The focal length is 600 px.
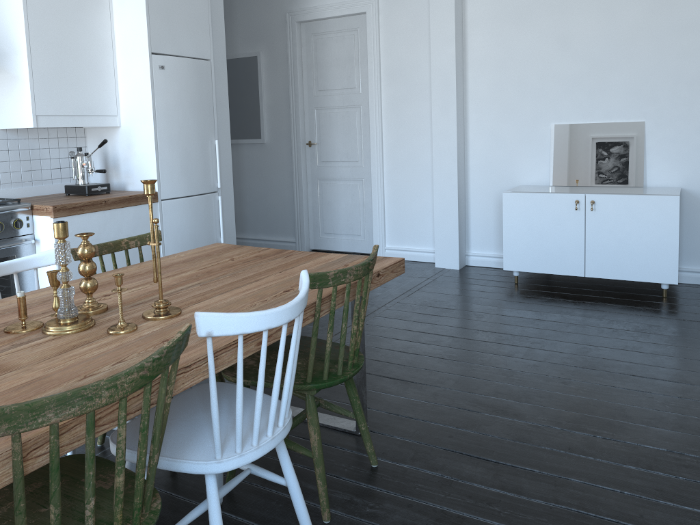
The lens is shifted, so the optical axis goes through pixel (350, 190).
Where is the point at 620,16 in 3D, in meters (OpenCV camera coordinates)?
(2.08, -1.34, 4.63)

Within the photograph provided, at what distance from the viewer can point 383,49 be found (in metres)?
5.63

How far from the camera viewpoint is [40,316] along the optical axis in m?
1.84

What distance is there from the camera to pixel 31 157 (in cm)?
404

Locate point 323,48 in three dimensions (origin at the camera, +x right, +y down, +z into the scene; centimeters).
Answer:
(-26, -142, 601)

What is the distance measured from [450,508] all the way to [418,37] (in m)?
4.24

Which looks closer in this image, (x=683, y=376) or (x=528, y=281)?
(x=683, y=376)

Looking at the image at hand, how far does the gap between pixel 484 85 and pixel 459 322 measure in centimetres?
226

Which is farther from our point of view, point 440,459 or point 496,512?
point 440,459

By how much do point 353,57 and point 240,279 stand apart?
157 inches

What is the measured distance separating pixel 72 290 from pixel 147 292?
1.30ft

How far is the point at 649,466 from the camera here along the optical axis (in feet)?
7.14

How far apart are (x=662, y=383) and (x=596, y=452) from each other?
0.80 meters

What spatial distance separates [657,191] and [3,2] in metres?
6.64

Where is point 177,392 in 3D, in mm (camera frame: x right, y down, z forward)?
(-396, 464, 1382)

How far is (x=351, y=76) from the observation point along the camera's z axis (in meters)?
5.89

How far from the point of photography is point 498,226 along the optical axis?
5.26 m

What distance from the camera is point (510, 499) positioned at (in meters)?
2.02

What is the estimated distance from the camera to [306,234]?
6279 mm

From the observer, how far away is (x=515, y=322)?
382cm

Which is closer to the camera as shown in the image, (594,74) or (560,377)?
(560,377)

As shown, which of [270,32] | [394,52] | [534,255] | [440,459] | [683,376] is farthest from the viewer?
[270,32]

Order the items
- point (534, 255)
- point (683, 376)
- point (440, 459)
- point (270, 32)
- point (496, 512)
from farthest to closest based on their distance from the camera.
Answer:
point (270, 32) > point (534, 255) > point (683, 376) > point (440, 459) > point (496, 512)
